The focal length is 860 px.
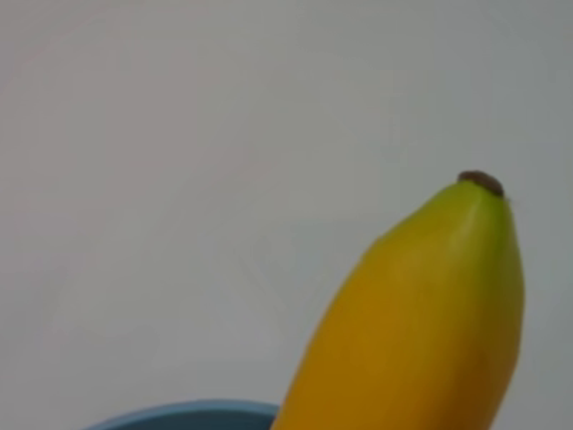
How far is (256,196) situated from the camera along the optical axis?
14.96 inches

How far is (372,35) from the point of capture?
449 mm

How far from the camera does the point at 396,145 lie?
38.3cm

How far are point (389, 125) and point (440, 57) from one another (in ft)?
0.17

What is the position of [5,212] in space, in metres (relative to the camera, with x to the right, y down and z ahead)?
(-0.133, -0.001, 0.413)

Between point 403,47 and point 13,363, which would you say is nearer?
point 13,363

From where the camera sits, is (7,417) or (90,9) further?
(90,9)

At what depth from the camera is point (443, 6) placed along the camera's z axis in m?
0.45

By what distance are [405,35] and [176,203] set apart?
0.15m

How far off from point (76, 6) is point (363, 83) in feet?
0.71

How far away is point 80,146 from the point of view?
0.44 meters

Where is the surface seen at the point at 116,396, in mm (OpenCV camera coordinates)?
(-62, 67, 318)

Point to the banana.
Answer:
[403, 393]

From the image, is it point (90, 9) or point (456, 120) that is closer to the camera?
point (456, 120)

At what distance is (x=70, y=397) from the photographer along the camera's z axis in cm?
32.3

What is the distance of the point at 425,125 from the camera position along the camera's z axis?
1.275 feet

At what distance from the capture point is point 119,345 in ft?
1.10

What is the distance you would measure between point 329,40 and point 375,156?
9.9 centimetres
